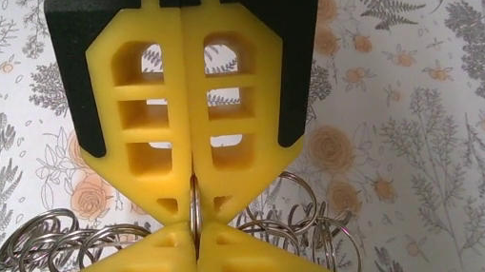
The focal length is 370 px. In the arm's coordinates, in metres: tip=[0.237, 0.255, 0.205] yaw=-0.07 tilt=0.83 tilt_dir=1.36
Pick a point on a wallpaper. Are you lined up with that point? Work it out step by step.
Wallpaper: at (399, 149)
Where the gripper would land if it went straight down: (156, 244)
Offset right in the picture: about 0.210 m
Offset up in the picture: about 0.072 m
Picture right, in the arm's axes = (cos(yaw), sin(yaw)) = (cos(-0.07), sin(-0.07)) = (0.998, -0.070)
Picture up, in the arm's axes = (-sin(yaw), cos(yaw)) = (0.070, 0.998)
Move = offset right * picture right + offset up * picture up = 0.210 * (0.998, -0.070) + 0.072 * (0.070, 0.998) = (0.215, 0.057) m
Target = tip + move = (0.237, 0.255) + (0.215, 0.057) = (0.452, 0.312) m
Length of the move = sqrt(0.215^2 + 0.057^2) = 0.222 m
Lined up (within 0.02 m)? 0.222 >= 0.02, so no
